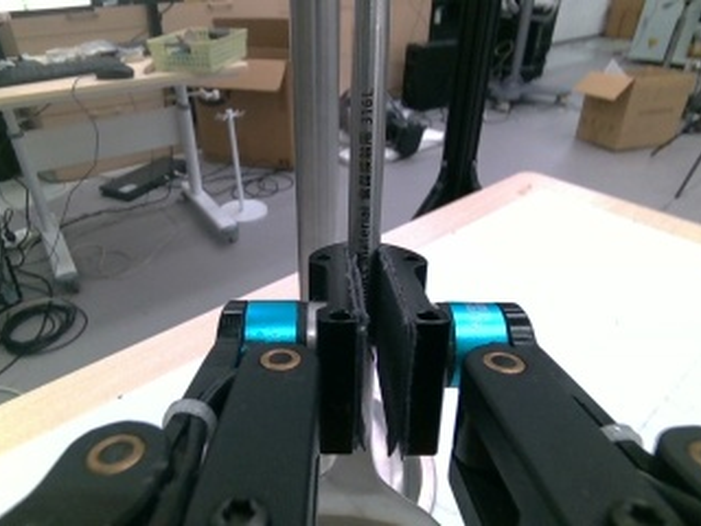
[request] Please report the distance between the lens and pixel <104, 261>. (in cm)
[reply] about 166.6 centimeters
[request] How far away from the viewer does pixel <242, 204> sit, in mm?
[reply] about 1990 millimeters
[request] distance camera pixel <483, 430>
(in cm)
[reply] about 6.7 centimeters
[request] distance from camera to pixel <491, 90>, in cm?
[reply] about 342.3 centimeters
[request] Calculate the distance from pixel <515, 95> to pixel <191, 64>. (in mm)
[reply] about 2688 millimeters
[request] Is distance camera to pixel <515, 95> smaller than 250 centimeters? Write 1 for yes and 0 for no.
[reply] 0
